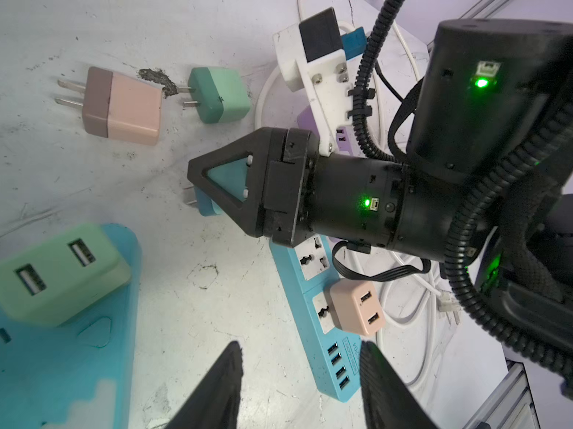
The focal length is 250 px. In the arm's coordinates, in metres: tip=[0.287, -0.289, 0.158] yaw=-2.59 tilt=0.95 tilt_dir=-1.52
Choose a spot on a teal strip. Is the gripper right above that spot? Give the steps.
Teal strip: at (55, 361)
Spot straight below the gripper: (208, 331)
Offset right in the image ≈ -0.084 m
Offset up in the image ≈ -0.006 m
Image right, in the arm's axes = (cos(yaw), sin(yaw)) = (cos(-2.59), sin(-2.59)) = (-0.852, -0.524)
Image up, in the arm's axes = (-sin(yaw), cos(yaw)) = (0.524, -0.852)
Move = offset right × image right + offset up × image up = -0.084 × (-0.852, -0.524) + (-0.006) × (0.524, -0.852) = (0.068, 0.049) m
Goal = tip + move = (0.287, -0.289) + (0.068, 0.049) = (0.355, -0.240) m
Length of the move = √(0.068² + 0.049²) = 0.084 m
Lined up (within 0.02 m)? 0.084 ≥ 0.02, so no
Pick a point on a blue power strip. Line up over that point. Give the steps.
Blue power strip: at (325, 349)
Spot straight below the gripper: (208, 331)
Offset right in the image ≈ 0.099 m
Offset up in the image ≈ -0.018 m
Image right, in the arm's axes = (cos(yaw), sin(yaw)) = (cos(-2.59), sin(-2.59)) = (-0.852, -0.524)
Image up, in the arm's axes = (-sin(yaw), cos(yaw)) = (0.524, -0.852)
Move = offset right × image right + offset up × image up = 0.099 × (-0.852, -0.524) + (-0.018) × (0.524, -0.852) = (-0.094, -0.037) m
Goal = tip + move = (0.287, -0.289) + (-0.094, -0.037) = (0.193, -0.326) m
Length of the move = √((-0.094)² + (-0.037)²) = 0.101 m
Lined up before the move (within 0.02 m)? 0.101 ≥ 0.02, so no
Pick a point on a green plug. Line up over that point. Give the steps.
Green plug: at (55, 273)
Spot straight below the gripper: (208, 331)
Offset right in the image ≈ -0.087 m
Offset up in the image ≈ 0.031 m
Image right, in the arm's axes = (cos(yaw), sin(yaw)) = (cos(-2.59), sin(-2.59)) = (-0.852, -0.524)
Image up, in the arm's axes = (-sin(yaw), cos(yaw)) = (0.524, -0.852)
Move = offset right × image right + offset up × image up = -0.087 × (-0.852, -0.524) + 0.031 × (0.524, -0.852) = (0.090, 0.019) m
Goal = tip + move = (0.287, -0.289) + (0.090, 0.019) = (0.377, -0.270) m
Length of the move = √(0.090² + 0.019²) = 0.092 m
Lined up before the move (within 0.02 m)? 0.092 ≥ 0.02, so no
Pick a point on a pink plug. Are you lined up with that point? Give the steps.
Pink plug: at (357, 307)
Spot straight below the gripper: (208, 331)
Offset right in the image ≈ 0.098 m
Offset up in the image ≈ 0.017 m
Image right, in the arm's axes = (cos(yaw), sin(yaw)) = (cos(-2.59), sin(-2.59)) = (-0.852, -0.524)
Image up, in the arm's axes = (-sin(yaw), cos(yaw)) = (0.524, -0.852)
Move = offset right × image right + offset up × image up = 0.098 × (-0.852, -0.524) + 0.017 × (0.524, -0.852) = (-0.075, -0.066) m
Goal = tip + move = (0.287, -0.289) + (-0.075, -0.066) = (0.212, -0.355) m
Length of the move = √((-0.075)² + (-0.066)²) = 0.100 m
Lined up (within 0.02 m)? 0.100 ≥ 0.02, so no
